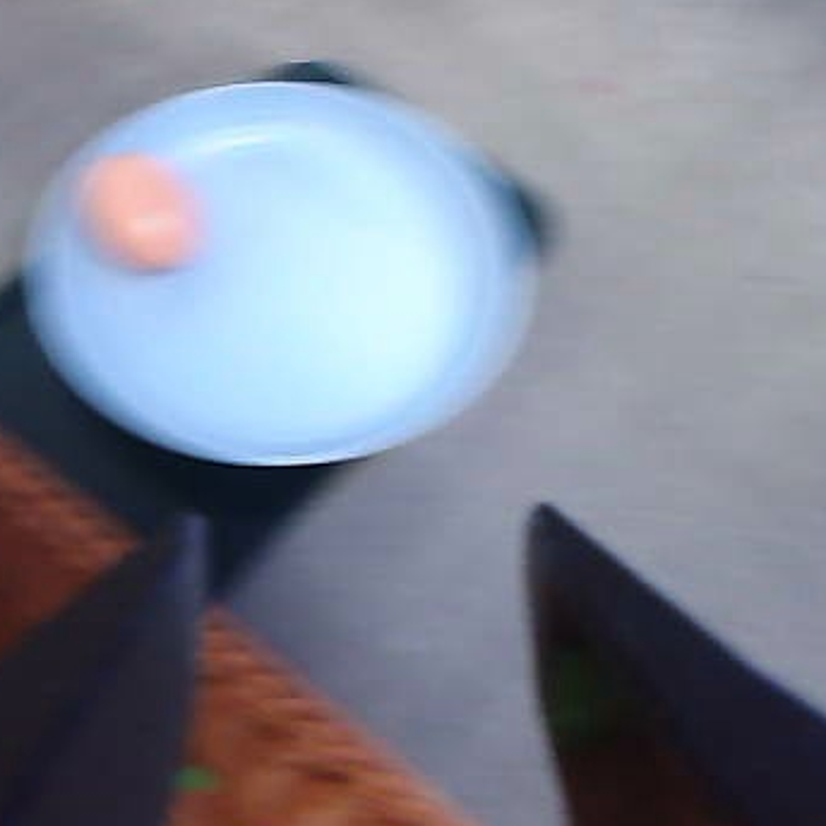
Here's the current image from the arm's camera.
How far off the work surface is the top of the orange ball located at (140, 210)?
Its top is 52 mm up.
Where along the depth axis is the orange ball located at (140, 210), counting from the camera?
461 mm or so.
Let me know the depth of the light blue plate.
I'd say 499 mm.
